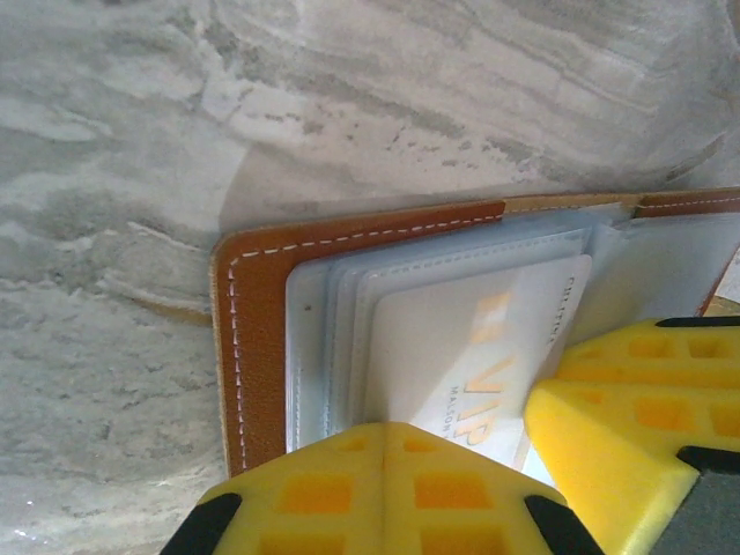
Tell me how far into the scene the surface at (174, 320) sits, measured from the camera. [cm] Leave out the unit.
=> 7.0
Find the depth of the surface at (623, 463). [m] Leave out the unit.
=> 0.087
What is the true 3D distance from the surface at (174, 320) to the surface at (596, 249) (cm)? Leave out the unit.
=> 9.1
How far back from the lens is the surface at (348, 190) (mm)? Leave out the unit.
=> 75
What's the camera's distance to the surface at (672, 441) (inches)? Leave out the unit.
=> 3.3
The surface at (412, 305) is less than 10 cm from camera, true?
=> yes
